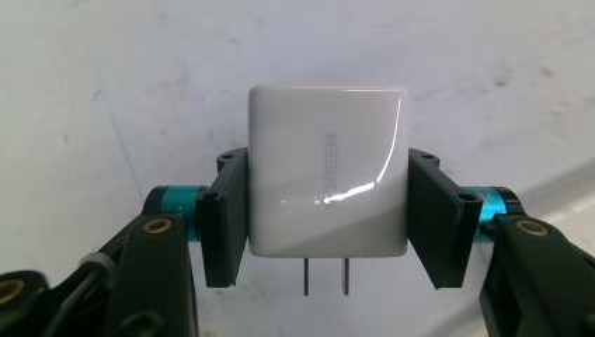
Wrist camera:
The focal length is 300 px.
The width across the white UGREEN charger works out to 5 centimeters.
